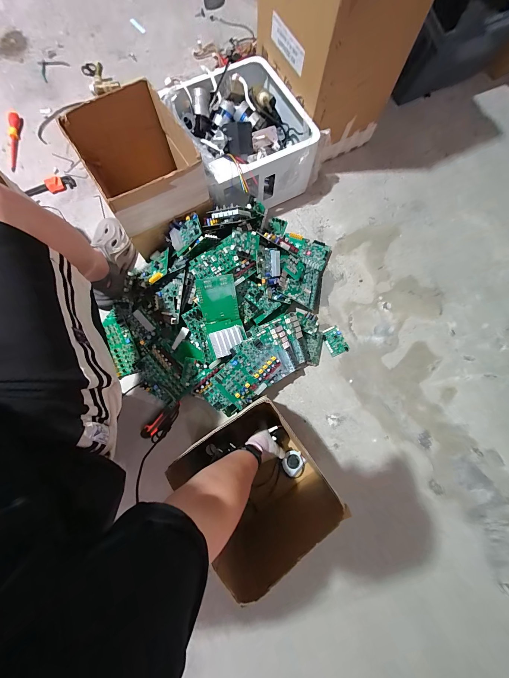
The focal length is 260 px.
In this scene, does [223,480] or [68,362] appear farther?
[223,480]

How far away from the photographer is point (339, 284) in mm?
888

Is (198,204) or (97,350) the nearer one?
(97,350)

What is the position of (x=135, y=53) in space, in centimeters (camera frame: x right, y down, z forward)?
(-49.1, -117.7, 108.1)

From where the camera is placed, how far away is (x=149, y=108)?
0.69 m

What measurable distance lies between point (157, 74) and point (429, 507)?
1.85 meters

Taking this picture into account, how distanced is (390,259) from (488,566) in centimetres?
90.5

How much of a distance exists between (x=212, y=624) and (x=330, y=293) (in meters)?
0.97

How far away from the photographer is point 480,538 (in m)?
0.70

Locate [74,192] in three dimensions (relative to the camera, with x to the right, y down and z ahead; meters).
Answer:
(-0.637, -0.521, 0.932)

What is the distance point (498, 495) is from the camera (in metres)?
0.72

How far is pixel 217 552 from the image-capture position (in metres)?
0.35

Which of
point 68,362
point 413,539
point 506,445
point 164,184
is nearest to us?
point 68,362

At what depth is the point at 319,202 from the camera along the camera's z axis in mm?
969

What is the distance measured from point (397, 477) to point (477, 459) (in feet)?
0.80

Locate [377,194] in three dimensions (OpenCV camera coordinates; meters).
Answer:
(0.449, -0.529, 0.962)

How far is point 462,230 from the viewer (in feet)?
3.09

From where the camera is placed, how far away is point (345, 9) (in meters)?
0.58

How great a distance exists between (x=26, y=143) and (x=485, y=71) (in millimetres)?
1853

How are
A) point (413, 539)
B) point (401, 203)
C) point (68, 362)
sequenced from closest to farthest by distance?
point (68, 362), point (413, 539), point (401, 203)

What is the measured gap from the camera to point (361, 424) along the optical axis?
0.78 m

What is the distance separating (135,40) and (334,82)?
3.406ft
